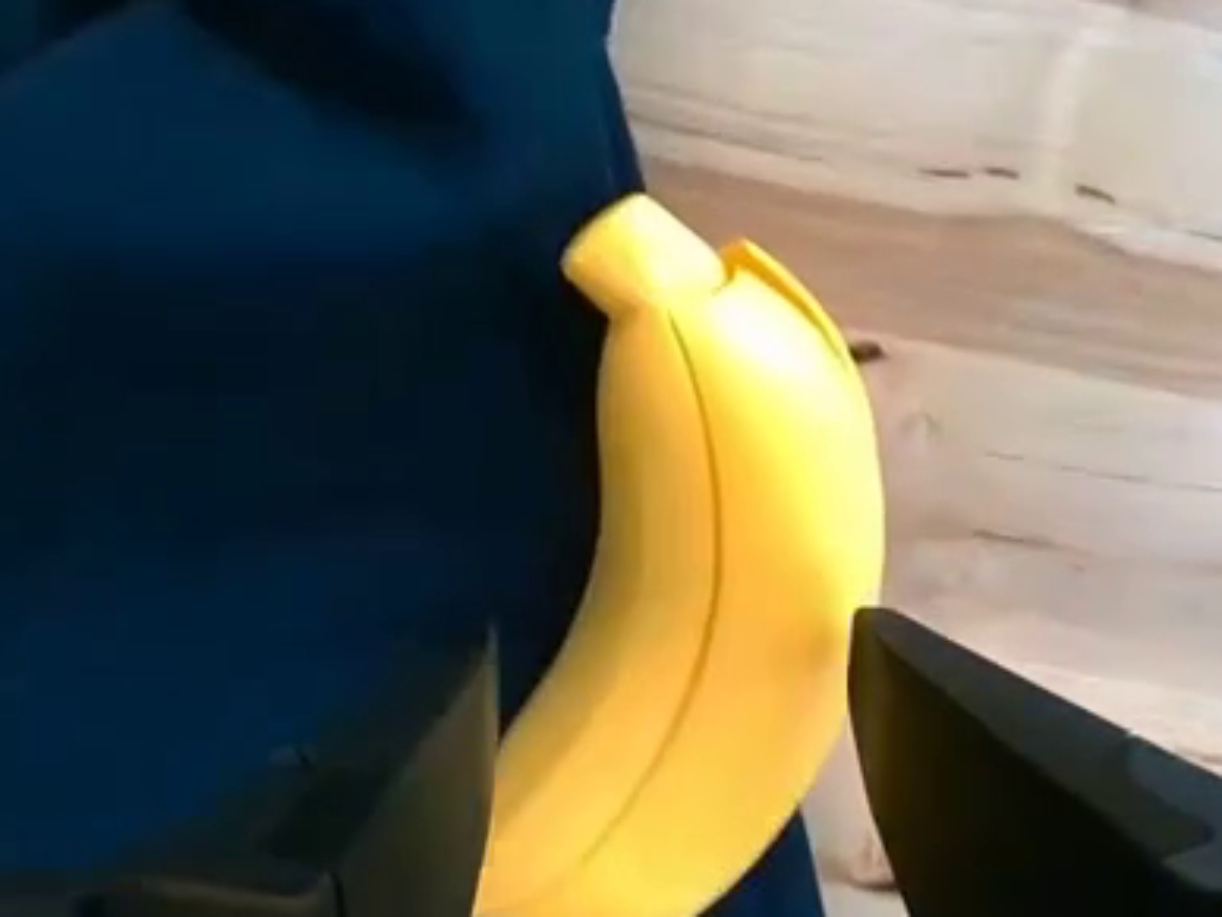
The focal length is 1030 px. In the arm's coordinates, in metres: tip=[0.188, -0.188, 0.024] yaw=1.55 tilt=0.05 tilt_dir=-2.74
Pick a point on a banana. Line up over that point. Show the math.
Banana: at (678, 726)
Going straight down, the gripper lands at: (684, 625)
Gap right in the image ≈ -0.001 m
Gap up in the image ≈ -0.013 m
Image right, in the arm's axes = (cos(yaw), sin(yaw)) = (cos(1.55), sin(1.55)) = (0.021, 1.000)
Image up, in the arm's axes = (-sin(yaw), cos(yaw)) = (-1.000, 0.021)
Move = gap right × image right + gap up × image up = -0.001 × (0.021, 1.000) + (-0.013) × (-1.000, 0.021) = (0.013, -0.001) m
Goal = tip + move = (0.188, -0.188) + (0.013, -0.001) = (0.201, -0.189) m
Distance to move = √(0.013² + (-0.001)²) = 0.013 m
Lined up to begin with (within 0.02 m)? 0.013 < 0.02, so yes
